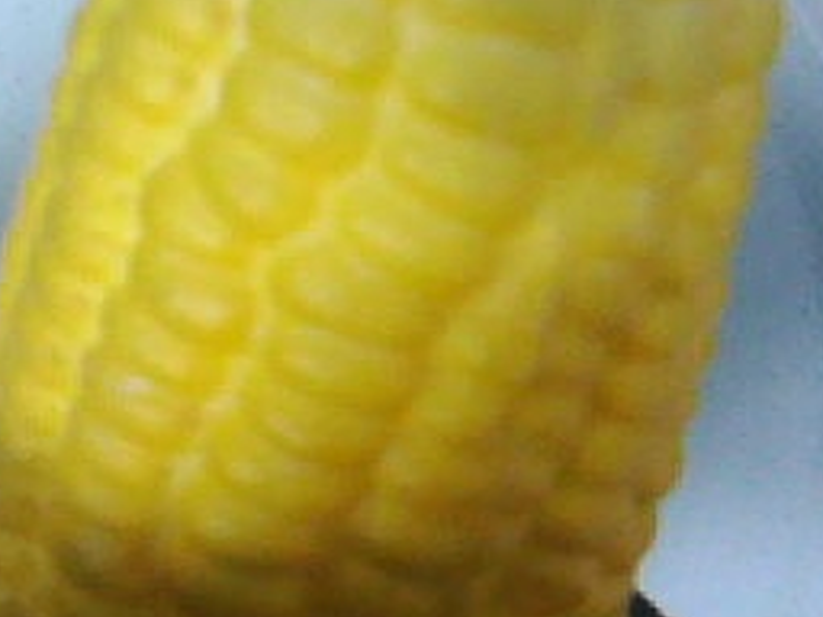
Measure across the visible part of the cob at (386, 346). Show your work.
Real span ≈ 4.1 cm
Opposite edges: (5, 256), (687, 418)
Span in pixels = √((687 - 5)² + (418 - 256)²) = 701 px
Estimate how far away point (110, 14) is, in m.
0.090
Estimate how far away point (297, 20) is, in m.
0.080
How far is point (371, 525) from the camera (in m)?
0.086
